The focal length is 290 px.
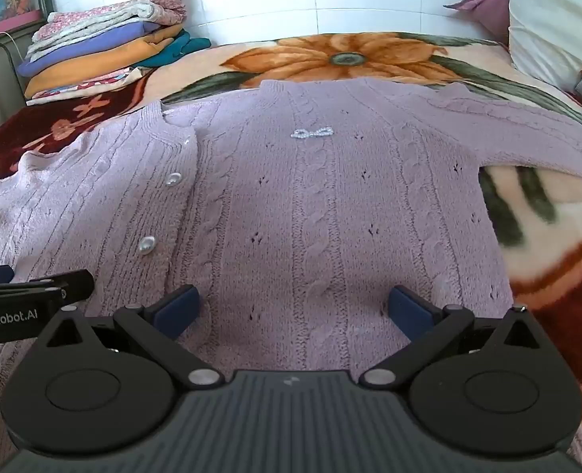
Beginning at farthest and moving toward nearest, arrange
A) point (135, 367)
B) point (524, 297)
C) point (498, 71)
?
point (498, 71) > point (524, 297) > point (135, 367)

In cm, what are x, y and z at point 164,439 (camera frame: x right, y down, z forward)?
(-2.2, 3.6, 3.9)

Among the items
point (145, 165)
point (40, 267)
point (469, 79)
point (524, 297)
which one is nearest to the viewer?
point (524, 297)

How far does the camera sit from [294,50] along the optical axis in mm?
552

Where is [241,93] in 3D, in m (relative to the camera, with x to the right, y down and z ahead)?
(-0.066, -0.188, 0.356)

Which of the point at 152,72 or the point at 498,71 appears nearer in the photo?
the point at 498,71

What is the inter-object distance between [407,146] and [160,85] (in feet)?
1.764

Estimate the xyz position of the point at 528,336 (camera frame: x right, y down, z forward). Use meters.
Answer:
(0.068, 0.030, 0.062)

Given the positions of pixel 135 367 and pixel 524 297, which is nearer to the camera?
pixel 135 367

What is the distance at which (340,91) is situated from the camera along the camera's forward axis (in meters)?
0.306

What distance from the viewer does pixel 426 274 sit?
0.150m

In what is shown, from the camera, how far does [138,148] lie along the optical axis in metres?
0.278

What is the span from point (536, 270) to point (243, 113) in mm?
304

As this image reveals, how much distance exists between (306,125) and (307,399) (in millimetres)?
243

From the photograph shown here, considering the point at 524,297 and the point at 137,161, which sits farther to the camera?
the point at 137,161

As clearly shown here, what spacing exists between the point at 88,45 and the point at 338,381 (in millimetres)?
828

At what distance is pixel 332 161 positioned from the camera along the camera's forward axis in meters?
0.216

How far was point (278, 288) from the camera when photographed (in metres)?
0.154

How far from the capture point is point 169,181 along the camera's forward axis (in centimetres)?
21.3

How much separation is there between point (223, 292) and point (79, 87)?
73.9 cm

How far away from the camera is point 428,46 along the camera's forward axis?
525mm

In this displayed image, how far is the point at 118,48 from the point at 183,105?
38.7 cm

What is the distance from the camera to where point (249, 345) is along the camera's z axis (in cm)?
13.4
